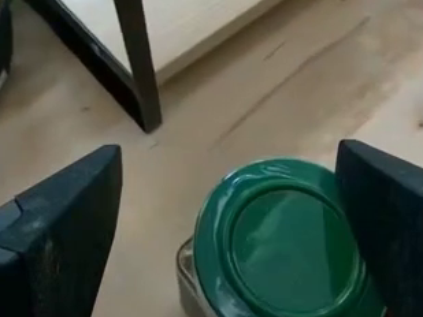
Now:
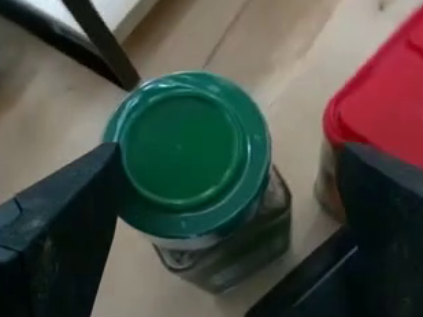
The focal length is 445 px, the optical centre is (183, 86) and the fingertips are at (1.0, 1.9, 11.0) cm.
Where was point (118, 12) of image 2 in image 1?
[166, 54]
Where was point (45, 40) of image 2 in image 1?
[74, 51]
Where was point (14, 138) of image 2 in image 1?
[15, 142]
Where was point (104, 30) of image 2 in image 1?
[149, 70]
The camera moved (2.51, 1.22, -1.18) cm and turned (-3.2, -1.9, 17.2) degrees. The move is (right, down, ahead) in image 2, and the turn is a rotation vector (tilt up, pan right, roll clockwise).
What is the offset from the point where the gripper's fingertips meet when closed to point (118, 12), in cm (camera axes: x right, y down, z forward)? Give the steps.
In image 1: (166, 54)
Lens distortion: small
With the camera's turn undone = (166, 54) rotated by (3.2, 1.9, -17.2) degrees = (168, 34)
Disparity in x = 168 - 118 = 50 px
Pixels from centre = 168 - 183 = -15 px
Depth = (focal length · move right - pixels from centre · move ahead) / disparity = (445 · 2.51 - (-15) · (-1.18)) / 50 = (1116.95 - 17.7) / 50 = 1099.25 / 50 = 22.0 cm
Right of the camera = (x - centre x) · depth / focal length = (118 - 183) · 22.0 / 445 = -3.2 cm
Down from the camera = (y - centre y) · depth / focal length = (12 - 86) · 22.0 / 445 = -3.7 cm
Offset = (right, down, depth) - fingertips = (-3.2, -3.7, 22.0) - (1.0, 1.9, 11.0) = (-4.2, -5.6, 11.0) cm
Between the fingers? no
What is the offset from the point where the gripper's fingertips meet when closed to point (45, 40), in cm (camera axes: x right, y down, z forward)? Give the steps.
In image 1: (74, 51)
Lens distortion: small
With the camera's turn undone = (74, 51) rotated by (3.2, 1.9, -17.2) degrees = (80, 58)
Disparity in x = 80 - 45 = 35 px
Pixels from centre = 80 - 183 = -103 px
Depth = (focal length · move right - pixels from centre · move ahead) / disparity = (445 · 2.51 - (-103) · (-1.18)) / 35 = (1116.95 - 121.54) / 35 = 995.41 / 35 = 28.4 cm
Right of the camera = (x - centre x) · depth / focal length = (45 - 183) · 28.4 / 445 = -8.8 cm
Down from the camera = (y - centre y) · depth / focal length = (40 - 86) · 28.4 / 445 = -2.9 cm
Offset = (right, down, depth) - fingertips = (-8.8, -2.9, 28.4) - (1.0, 1.9, 11.0) = (-9.8, -4.8, 17.4) cm
Between the fingers? no
